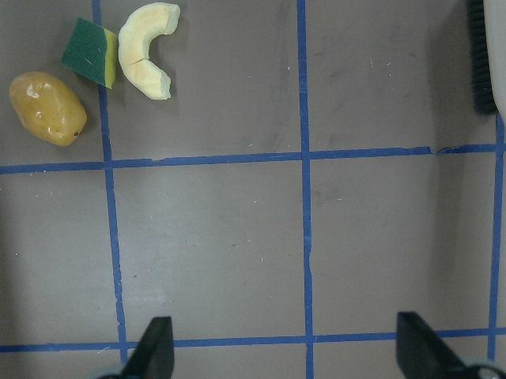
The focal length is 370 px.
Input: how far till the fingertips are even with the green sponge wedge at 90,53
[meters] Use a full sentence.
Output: The remaining forward travel before the fingers are even with the green sponge wedge at 90,53 is 0.272 m.
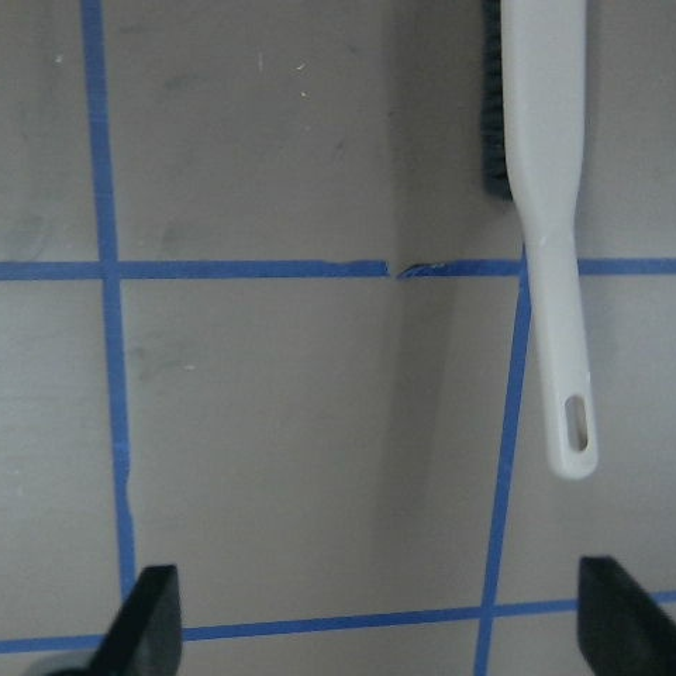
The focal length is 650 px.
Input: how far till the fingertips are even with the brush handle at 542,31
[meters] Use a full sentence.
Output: The remaining forward travel before the fingers are even with the brush handle at 542,31 is 0.157 m.
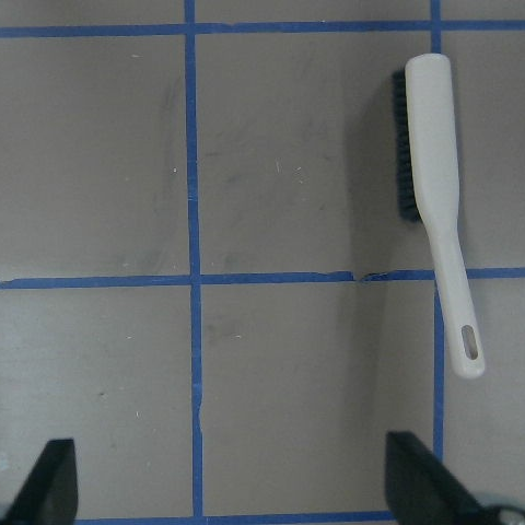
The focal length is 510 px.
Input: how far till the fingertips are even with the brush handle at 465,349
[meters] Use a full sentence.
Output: The remaining forward travel before the fingers are even with the brush handle at 465,349 is 0.253 m.
